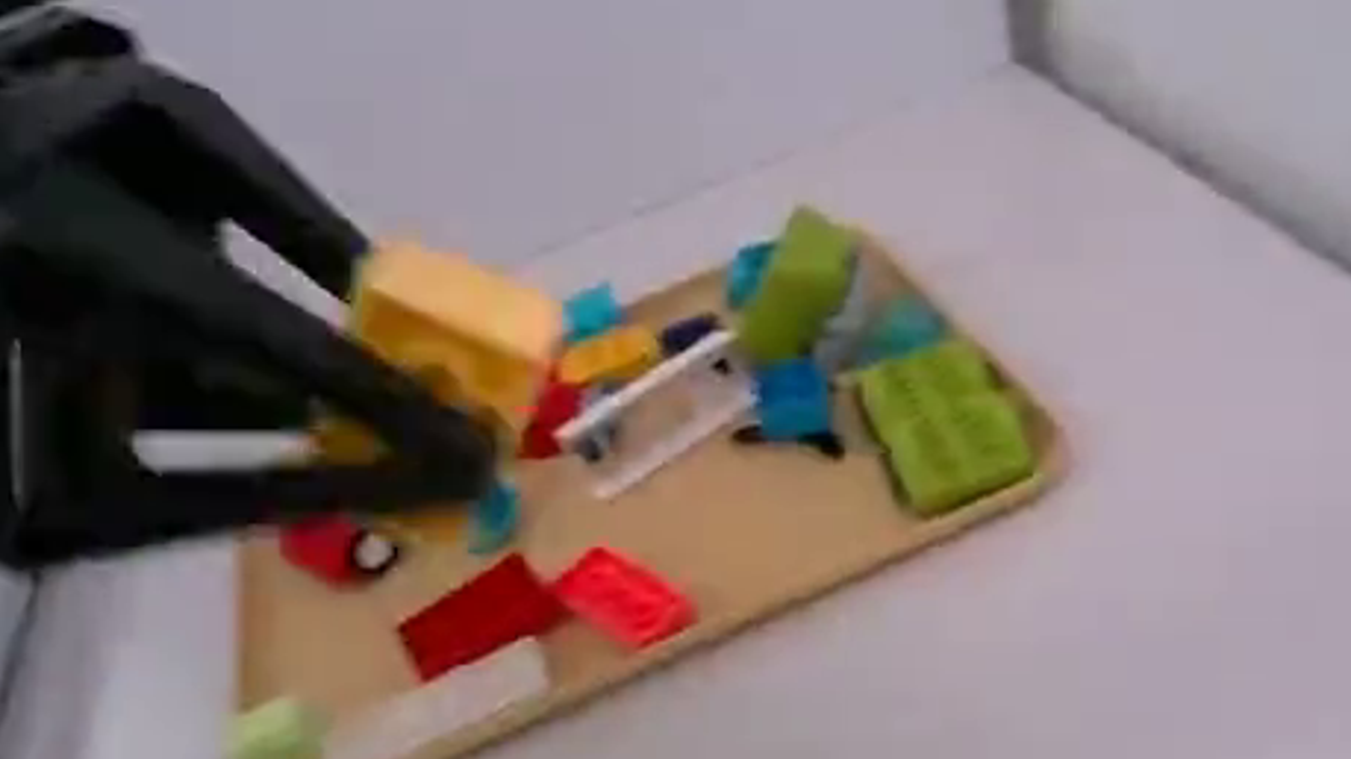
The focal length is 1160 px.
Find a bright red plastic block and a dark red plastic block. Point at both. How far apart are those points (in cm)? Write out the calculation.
Bright red plastic block: at (619, 598), depth ≈ 49.1 cm
Dark red plastic block: at (478, 616), depth ≈ 49.2 cm
Gap in the image plane ≈ 6.1 cm
Depth gap = 49.2 − 49.1 = 0.1 cm
Total distance = √(gap in the image plane² + depth gap²) = √(6.1² + 0.1²) = 6.1 cm
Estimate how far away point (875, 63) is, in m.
0.77
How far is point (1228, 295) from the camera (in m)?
0.55
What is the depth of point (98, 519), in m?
0.19
